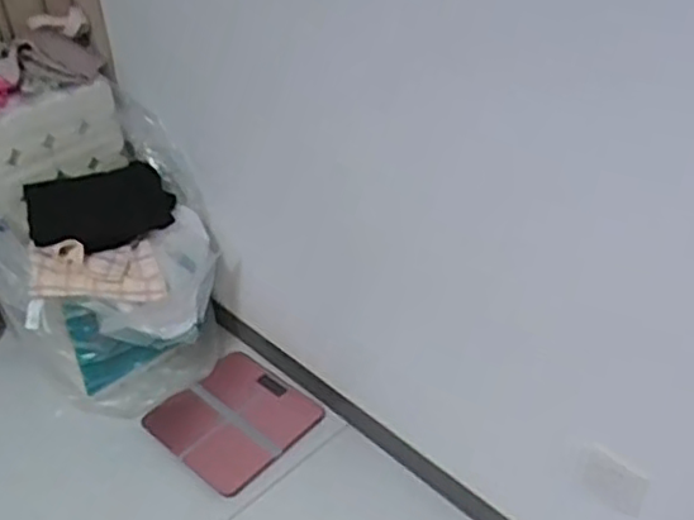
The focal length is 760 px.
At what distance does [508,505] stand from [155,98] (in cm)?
100.8

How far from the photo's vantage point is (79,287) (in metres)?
1.376

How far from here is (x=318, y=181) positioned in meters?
1.330

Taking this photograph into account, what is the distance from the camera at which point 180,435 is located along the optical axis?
59.32 inches

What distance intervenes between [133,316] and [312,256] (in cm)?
35.4

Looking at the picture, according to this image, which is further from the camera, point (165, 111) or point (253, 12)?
point (165, 111)

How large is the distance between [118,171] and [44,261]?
0.922ft

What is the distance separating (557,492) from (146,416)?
0.823 metres

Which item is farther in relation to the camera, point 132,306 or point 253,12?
point 132,306

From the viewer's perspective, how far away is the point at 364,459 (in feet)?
4.770

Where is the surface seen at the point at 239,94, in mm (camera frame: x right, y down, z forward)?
(-183, -283, 1298)

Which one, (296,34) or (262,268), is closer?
(296,34)

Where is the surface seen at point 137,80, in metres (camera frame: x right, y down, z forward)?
(-0.423, -0.363, 1.528)

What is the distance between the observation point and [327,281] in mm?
1450

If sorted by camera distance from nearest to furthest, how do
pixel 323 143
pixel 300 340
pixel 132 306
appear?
pixel 323 143 < pixel 132 306 < pixel 300 340

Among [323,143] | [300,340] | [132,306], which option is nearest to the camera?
[323,143]

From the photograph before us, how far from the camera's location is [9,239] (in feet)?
4.622

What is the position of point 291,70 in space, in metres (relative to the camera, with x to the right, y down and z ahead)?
(-0.084, -0.289, 1.159)

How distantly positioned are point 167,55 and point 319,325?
1.928ft

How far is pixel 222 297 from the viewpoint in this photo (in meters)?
1.696

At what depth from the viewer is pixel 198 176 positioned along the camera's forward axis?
5.074 feet

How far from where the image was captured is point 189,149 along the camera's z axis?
151.6 centimetres

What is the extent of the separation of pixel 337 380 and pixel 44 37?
34.63 inches
